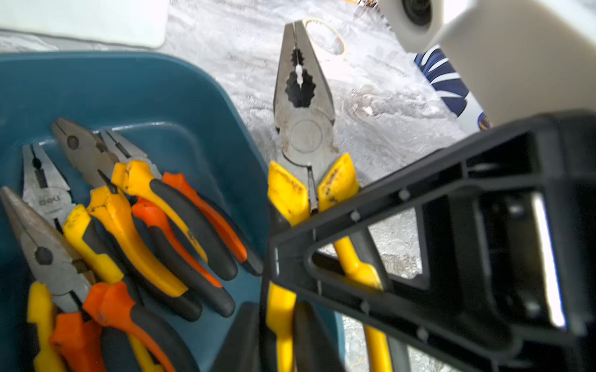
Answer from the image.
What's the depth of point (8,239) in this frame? 12.9 cm.
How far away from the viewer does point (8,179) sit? 14.0 cm.
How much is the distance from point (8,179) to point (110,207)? 6.7 cm.
